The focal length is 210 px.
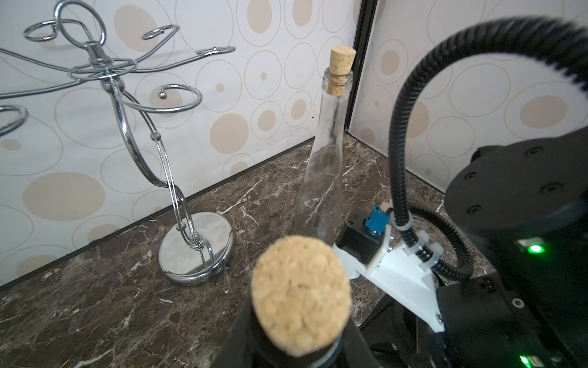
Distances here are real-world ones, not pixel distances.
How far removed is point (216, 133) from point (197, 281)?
0.31 meters

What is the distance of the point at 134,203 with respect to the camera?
0.47 meters

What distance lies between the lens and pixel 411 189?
536 mm

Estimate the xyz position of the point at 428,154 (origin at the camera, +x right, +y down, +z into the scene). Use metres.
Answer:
(0.393, -0.077, 0.591)

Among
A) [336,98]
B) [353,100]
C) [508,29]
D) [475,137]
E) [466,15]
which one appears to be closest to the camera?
[508,29]

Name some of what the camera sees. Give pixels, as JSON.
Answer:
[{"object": "chrome wire rack", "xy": [197, 251]}]

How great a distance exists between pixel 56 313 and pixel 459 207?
570mm

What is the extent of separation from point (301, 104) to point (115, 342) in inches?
24.63

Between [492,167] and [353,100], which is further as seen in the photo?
[353,100]

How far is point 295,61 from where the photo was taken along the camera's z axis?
0.53 m

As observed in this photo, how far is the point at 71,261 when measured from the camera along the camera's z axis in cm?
40.2

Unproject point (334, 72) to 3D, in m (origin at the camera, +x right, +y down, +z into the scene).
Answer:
(0.039, -0.095, 0.189)

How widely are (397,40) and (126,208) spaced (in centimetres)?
77.1

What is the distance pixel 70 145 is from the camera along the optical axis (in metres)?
0.35

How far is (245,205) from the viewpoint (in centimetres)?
49.9

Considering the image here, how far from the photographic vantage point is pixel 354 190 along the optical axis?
532mm

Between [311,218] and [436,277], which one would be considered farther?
[311,218]

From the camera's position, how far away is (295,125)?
0.65m
